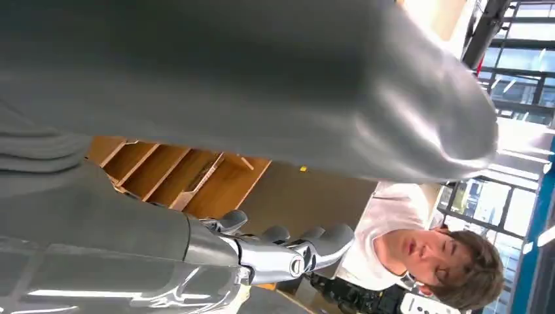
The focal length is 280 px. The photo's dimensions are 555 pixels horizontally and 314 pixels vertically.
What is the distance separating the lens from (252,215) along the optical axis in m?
0.512

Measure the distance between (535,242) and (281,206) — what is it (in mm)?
5252

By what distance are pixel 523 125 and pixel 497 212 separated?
1.404 meters

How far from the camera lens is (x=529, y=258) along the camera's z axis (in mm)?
3995

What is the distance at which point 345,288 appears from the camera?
1.958 m

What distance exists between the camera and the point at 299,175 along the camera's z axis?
19.86 inches

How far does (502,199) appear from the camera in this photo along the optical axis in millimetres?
4301

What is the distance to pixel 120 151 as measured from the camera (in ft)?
0.894

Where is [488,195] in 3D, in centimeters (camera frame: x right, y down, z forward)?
(328.4, 57.9, 437.4)

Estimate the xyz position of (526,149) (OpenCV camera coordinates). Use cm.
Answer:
(379.7, -14.4, 428.2)

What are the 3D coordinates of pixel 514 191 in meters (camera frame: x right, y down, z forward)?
(3.618, 0.498, 4.294)

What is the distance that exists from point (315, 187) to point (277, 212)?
7.6 cm

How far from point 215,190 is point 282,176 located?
0.197 metres

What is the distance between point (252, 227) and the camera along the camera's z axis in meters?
0.496

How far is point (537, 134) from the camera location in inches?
167.04

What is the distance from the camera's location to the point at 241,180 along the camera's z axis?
348mm

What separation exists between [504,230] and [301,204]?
5.142 m

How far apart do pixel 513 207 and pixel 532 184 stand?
17.79 inches
